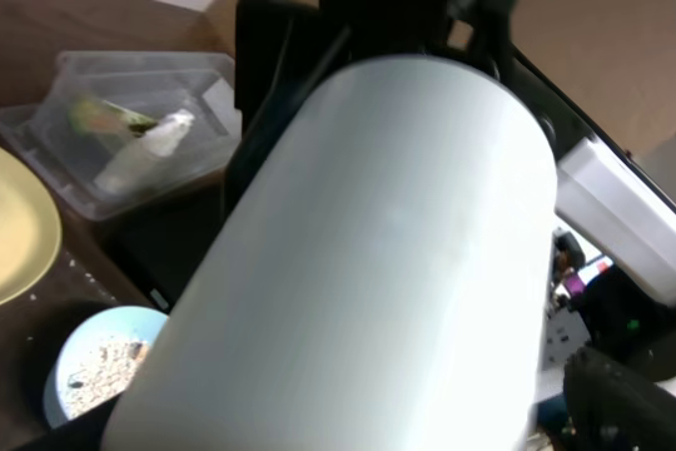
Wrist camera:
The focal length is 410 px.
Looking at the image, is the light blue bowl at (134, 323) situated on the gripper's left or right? left
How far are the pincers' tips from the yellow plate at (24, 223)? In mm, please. 419
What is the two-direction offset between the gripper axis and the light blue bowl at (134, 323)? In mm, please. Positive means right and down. -236, 173
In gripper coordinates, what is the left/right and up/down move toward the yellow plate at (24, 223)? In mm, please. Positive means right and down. -325, 84
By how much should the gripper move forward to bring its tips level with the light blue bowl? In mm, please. 223
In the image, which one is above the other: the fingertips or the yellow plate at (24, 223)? the yellow plate at (24, 223)
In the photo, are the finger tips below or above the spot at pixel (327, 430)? above
